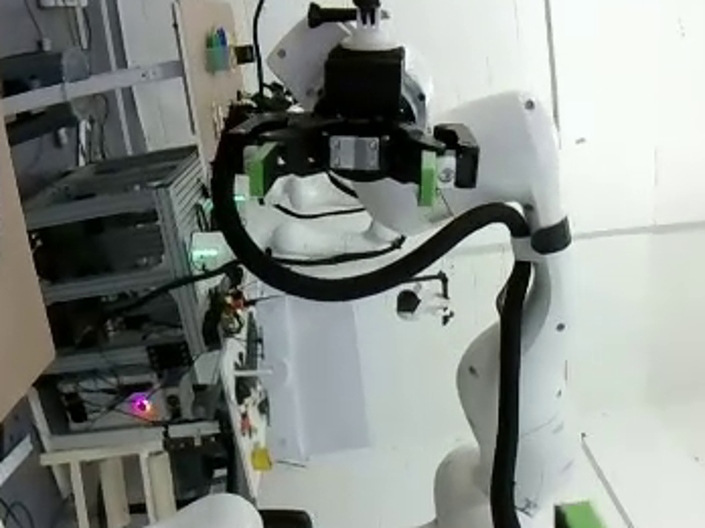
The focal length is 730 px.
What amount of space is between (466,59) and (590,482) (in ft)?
8.581

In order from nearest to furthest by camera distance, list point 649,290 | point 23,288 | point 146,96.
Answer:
point 23,288, point 146,96, point 649,290

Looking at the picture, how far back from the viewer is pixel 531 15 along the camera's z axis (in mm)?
4072

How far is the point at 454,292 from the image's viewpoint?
4.621 meters

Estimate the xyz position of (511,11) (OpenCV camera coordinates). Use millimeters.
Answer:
(922, -1487, 4069)

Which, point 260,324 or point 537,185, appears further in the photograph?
point 260,324

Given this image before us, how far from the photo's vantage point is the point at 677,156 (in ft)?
14.120

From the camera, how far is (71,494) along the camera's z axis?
2.696 m

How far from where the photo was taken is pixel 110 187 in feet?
8.366

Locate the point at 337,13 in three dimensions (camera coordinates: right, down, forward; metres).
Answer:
(-0.010, -0.177, 0.499)

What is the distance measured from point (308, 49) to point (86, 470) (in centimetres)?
267.7

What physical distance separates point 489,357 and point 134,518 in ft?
8.586

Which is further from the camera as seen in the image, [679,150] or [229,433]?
[679,150]

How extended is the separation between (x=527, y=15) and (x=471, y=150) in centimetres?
400.6

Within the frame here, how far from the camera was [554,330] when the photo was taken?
25.55 inches

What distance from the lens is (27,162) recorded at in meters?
2.729

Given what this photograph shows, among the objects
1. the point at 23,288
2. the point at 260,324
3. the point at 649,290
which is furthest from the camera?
the point at 649,290

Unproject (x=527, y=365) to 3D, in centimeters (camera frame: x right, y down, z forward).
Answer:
(15.9, 9.0, 65.1)

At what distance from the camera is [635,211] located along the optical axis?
443.7cm

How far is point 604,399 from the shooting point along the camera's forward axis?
4.891 metres

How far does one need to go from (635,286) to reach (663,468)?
120.0 centimetres

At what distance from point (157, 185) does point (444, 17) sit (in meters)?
2.363

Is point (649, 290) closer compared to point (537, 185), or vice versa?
point (537, 185)
